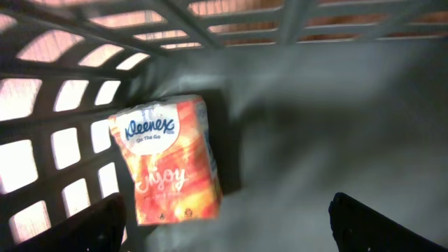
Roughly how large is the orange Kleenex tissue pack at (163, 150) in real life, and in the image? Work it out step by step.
Physical span ≈ 7.4 cm
Opposite edges: (155, 102), (176, 222)
Span in pixels = √((176 − 155)² + (222 − 102)²) = 122 px
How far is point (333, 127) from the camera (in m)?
0.14
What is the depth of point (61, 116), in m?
0.11
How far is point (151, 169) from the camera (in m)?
0.13
